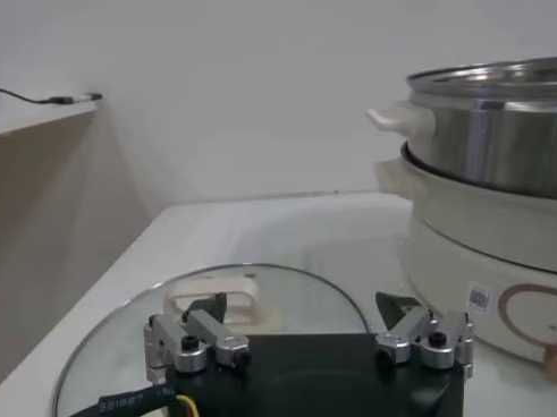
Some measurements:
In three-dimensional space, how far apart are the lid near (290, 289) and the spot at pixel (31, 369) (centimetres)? 26.7 cm.
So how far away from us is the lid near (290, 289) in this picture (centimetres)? 42.5 cm.
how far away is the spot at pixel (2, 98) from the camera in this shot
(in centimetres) 67.4 cm.
